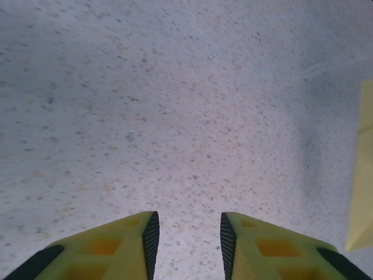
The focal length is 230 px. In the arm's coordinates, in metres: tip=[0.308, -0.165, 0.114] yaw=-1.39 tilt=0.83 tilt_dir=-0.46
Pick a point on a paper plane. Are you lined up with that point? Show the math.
Paper plane: pixel (361, 169)
Where the gripper would land if lowered vertically: (118, 199)
Gap right in the image ≈ 0.223 m
Gap up in the image ≈ 0.026 m
Image right, in the arm's axes = (cos(yaw), sin(yaw)) = (cos(-1.39), sin(-1.39)) = (0.180, -0.984)
Image up, in the arm's axes = (-sin(yaw), cos(yaw)) = (0.984, 0.180)
Move = gap right × image right + gap up × image up = 0.223 × (0.180, -0.984) + 0.026 × (0.984, 0.180) = (0.066, -0.215) m
Target = tip + move = (0.308, -0.165) + (0.066, -0.215) = (0.374, -0.380) m
Distance to move = √(0.066² + (-0.215)²) = 0.225 m
Lined up (within 0.02 m)? 0.225 ≥ 0.02, so no
